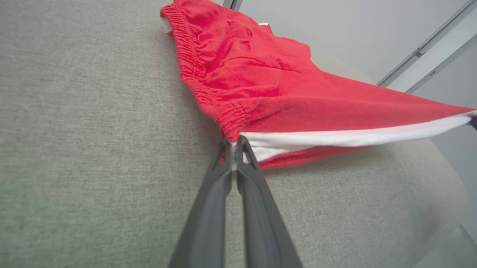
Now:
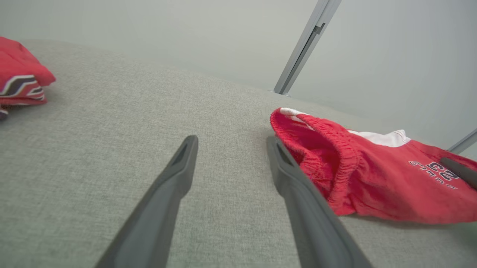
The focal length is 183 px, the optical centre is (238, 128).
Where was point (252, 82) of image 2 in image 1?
hidden
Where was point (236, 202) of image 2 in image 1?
[130, 58]
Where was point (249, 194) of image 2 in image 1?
[146, 55]
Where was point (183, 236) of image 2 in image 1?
[66, 72]
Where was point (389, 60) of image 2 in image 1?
out of view
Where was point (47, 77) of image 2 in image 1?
out of view
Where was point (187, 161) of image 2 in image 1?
moved
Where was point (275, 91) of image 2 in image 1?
hidden
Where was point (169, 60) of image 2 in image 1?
out of view
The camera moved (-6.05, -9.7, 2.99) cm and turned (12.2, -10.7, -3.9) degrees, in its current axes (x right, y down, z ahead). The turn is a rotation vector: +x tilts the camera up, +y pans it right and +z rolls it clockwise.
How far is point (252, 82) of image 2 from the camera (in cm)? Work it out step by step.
Same point in image 1: hidden, so can't triangulate
Depth: about 66.8 cm
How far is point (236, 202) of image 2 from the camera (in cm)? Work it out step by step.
Same point in image 1: (130, 58)
Lens distortion: small
Corrected for the turn = (130, 58) rotated by (-12.2, 10.7, 3.9) degrees = (179, 99)
Parallax in y = 99 - 202 = -103 px
Pixels from centre = 99 - 128 = -29 px
Depth = (focal length * move down - pixels from centre * move ahead) / parallax = (183 * (-9.7) - (-29) * 2.99) / (-103) = (-1775.1 - (-86.71)) / (-103) = -1688.39 / (-103) = 16.4 cm
